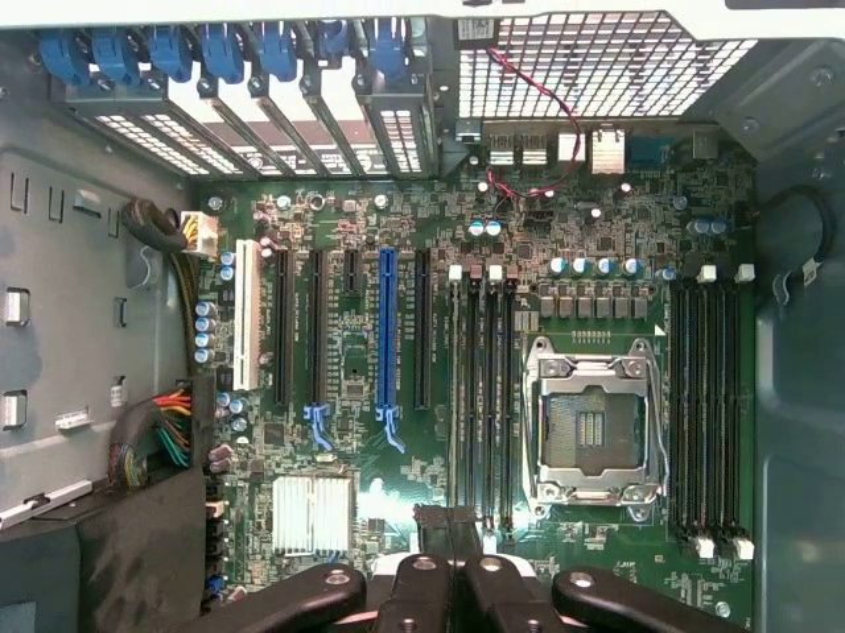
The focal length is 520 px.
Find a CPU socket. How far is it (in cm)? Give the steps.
Location: (590, 438)
Edge pixels: (595, 355), (595, 504)
Apparent span = 504 - 355 = 149 px
Real span ≈ 8.4 cm
Distance = focal length * real span / apparent span = 520 * 8.4 / 149 = 29.3 cm
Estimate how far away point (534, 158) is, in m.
0.288
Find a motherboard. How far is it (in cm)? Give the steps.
Location: (532, 361)
Edge pixels: (217, 388), (753, 388)
Apparent span = 753 - 217 = 536 px
Real span ≈ 31.0 cm
Distance = focal length * real span / apparent span = 520 * 31.0 / 536 = 30.1 cm
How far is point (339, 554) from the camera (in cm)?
30.3
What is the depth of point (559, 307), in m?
0.297
